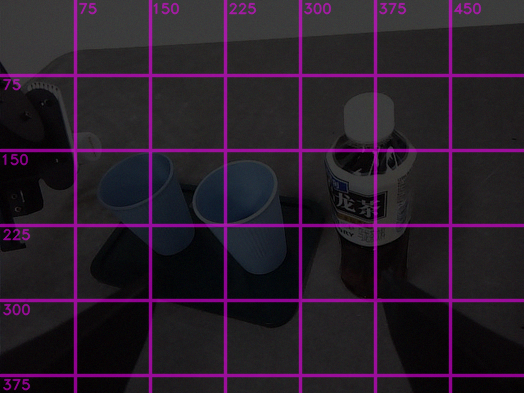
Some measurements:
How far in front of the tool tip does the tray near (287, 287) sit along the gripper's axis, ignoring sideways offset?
roughly 216 mm
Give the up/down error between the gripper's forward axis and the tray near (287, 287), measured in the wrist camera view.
155 mm down
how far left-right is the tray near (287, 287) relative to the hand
19 mm to the right
